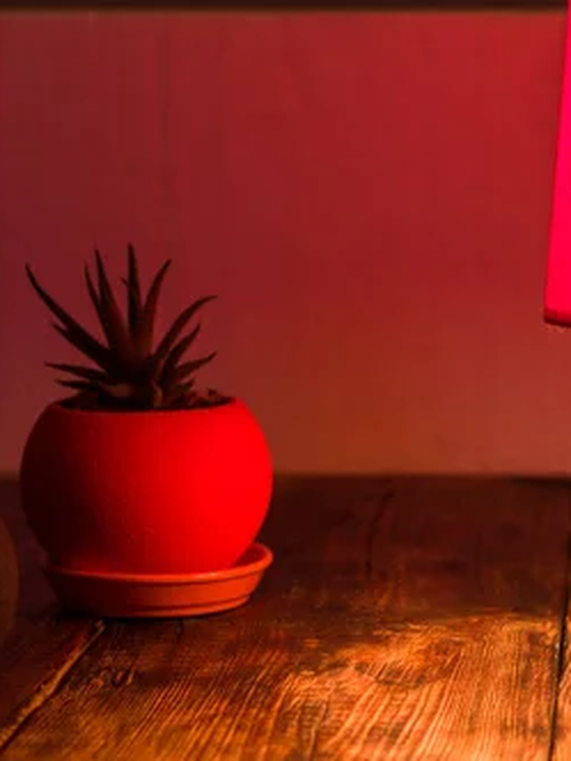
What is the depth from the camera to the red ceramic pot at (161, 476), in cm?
156.0
